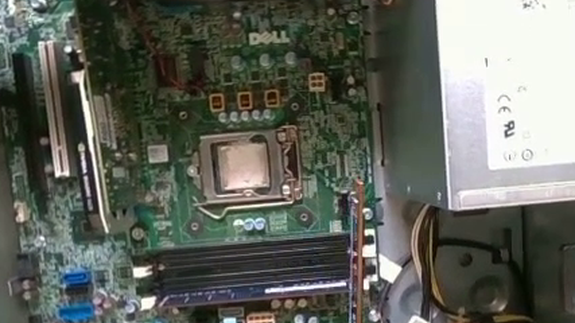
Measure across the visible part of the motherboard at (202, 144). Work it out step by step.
Actual span ≈ 24.5 cm
Endpoints: (8, 162), (370, 130)
Span in pixels = sqrt((370 - 8)^2 + (162 - 130)^2) = 363 px
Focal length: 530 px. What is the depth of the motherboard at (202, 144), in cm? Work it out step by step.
Distance from the camera = focal length * actual span / span in pixels = 530 * 24.5 / 363 = 35.8 cm
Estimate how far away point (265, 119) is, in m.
0.358
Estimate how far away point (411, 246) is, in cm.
37.2
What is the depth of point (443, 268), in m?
0.386
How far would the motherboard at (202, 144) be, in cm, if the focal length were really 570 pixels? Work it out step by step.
Distance from the camera = focal length * actual span / span in pixels = 570 * 24.5 / 363 = 38.5 cm
